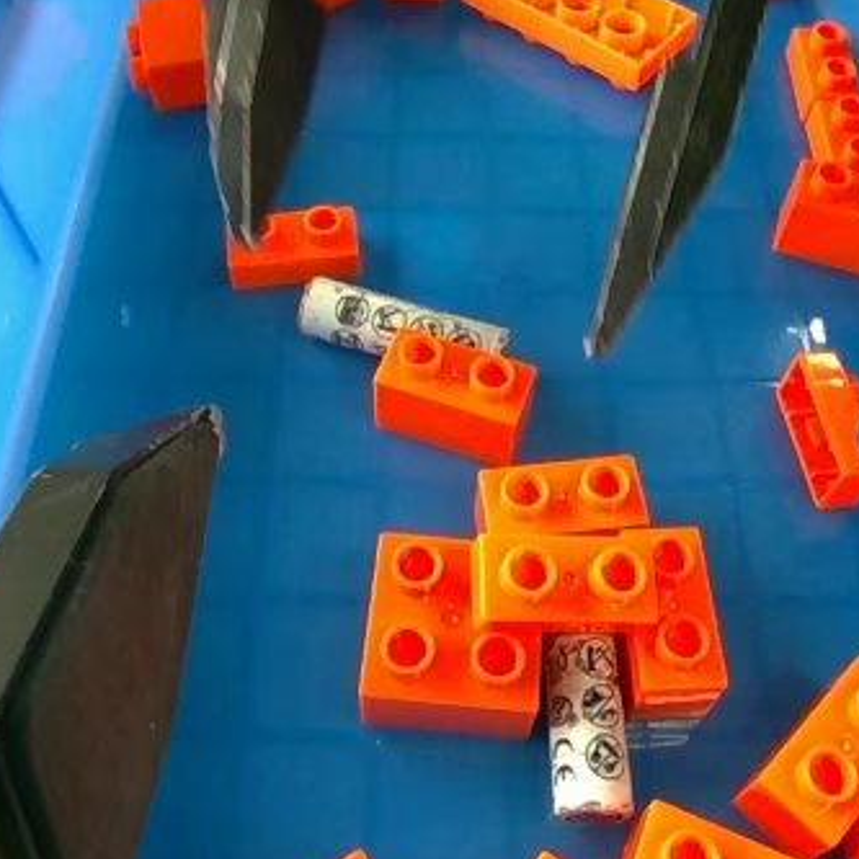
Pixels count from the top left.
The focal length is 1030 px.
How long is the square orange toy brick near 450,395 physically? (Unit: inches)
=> It measures roughly 1.2 inches.
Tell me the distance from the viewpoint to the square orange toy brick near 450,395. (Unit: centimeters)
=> Its depth is about 20.3 centimeters.
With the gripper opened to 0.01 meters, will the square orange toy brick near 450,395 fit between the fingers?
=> nope
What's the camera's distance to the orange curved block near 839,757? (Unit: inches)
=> Its depth is about 6.3 inches.
